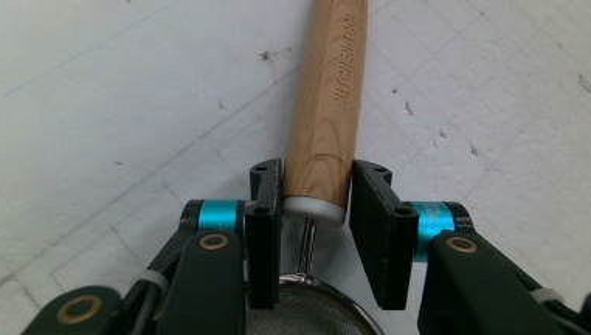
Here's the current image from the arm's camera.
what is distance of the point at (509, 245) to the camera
0.125 meters.
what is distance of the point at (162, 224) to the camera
0.104 meters.
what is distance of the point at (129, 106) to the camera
0.113 meters.
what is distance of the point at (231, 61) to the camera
0.127 meters.
